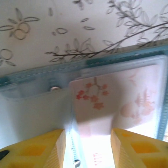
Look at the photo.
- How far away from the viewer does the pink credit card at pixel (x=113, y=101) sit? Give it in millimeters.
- 89 millimeters
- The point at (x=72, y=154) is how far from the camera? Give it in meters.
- 0.106 meters
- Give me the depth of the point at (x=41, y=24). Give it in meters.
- 0.066 meters
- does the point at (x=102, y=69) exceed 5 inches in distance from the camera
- Nope
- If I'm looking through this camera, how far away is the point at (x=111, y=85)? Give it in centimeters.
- 8.4 centimeters
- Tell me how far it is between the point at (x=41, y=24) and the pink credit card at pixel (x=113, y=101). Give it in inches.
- 2.4 inches
